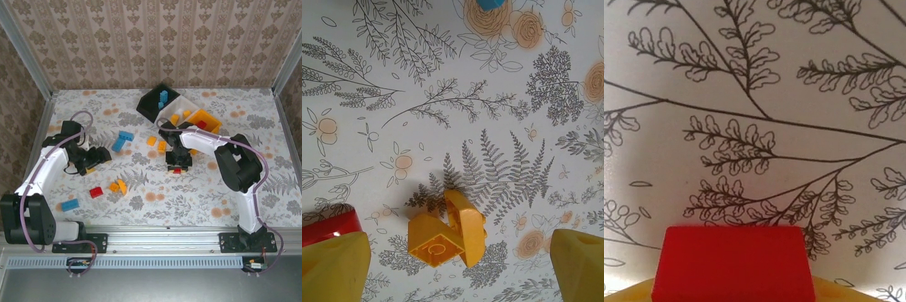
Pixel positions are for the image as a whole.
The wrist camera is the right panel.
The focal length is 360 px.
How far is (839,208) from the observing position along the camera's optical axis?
0.270ft

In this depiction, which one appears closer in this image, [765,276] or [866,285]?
[765,276]

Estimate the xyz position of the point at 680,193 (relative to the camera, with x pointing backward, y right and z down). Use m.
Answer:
(-0.080, -0.017, 0.010)

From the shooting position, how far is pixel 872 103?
70mm

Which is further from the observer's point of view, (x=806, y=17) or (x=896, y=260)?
(x=896, y=260)

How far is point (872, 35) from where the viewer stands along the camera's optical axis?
0.210ft

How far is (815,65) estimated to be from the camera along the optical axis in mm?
66

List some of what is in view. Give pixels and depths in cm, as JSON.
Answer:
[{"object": "red lego", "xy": [732, 273], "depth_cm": 7.5}]

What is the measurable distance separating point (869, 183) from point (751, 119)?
0.03m

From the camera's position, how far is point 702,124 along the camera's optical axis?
0.07 m

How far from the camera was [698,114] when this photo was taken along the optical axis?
0.231 ft

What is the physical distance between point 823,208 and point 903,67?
3.4 cm

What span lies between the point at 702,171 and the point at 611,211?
25 millimetres

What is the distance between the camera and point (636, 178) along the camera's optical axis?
0.08m

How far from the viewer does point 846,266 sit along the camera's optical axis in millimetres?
92

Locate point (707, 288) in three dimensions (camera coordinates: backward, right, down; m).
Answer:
(-0.072, -0.010, 0.028)
